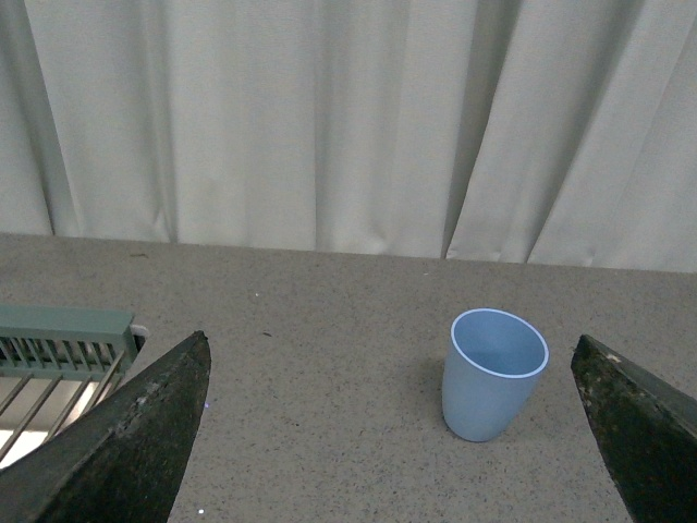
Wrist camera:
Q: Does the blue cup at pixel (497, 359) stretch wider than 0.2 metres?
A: No
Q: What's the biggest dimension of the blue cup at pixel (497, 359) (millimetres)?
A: 117 millimetres
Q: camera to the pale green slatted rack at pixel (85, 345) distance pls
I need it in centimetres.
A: 49 centimetres
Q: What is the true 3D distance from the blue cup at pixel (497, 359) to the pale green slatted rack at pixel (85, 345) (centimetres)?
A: 44 centimetres
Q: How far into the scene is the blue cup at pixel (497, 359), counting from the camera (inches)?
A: 16 inches
